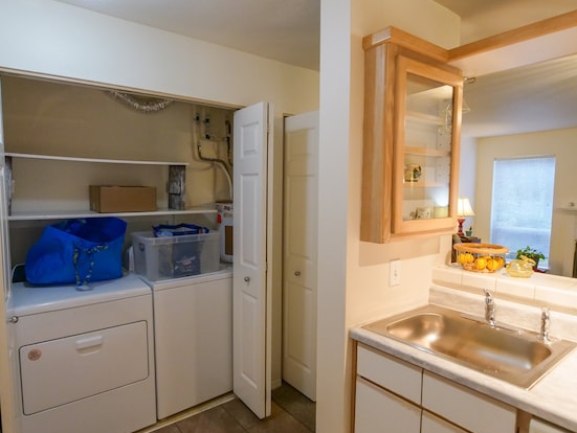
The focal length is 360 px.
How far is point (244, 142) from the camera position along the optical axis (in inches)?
90.8

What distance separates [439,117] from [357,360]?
1.18 m

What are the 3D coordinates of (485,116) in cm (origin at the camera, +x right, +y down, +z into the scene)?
(198, -101, 376)

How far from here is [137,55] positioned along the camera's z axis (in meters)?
1.96

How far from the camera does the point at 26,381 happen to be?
1782 millimetres

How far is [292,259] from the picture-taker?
2593 mm

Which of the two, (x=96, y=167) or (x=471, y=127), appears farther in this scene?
(x=471, y=127)

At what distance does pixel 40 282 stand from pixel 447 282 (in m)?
2.28

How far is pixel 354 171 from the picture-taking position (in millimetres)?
1527

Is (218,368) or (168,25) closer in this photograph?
(168,25)

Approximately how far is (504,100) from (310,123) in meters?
1.90

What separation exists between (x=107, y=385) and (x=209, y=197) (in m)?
1.53

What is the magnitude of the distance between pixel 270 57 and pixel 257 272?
1429 mm

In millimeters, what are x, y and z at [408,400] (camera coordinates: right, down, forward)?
(455, 698, 1367)

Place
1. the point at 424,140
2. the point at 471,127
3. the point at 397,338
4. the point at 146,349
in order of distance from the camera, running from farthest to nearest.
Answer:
the point at 471,127 → the point at 146,349 → the point at 424,140 → the point at 397,338

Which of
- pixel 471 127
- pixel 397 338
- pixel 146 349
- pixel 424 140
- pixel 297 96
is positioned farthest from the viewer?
pixel 471 127

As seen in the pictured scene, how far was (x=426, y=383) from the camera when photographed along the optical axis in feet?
4.28

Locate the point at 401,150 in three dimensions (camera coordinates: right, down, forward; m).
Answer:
(0.46, -0.27, 1.50)

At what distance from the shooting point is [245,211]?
7.62 feet

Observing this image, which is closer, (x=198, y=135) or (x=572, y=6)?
(x=572, y=6)

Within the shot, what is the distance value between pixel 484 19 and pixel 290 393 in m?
2.61

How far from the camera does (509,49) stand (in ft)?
4.88

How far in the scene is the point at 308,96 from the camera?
8.83 feet
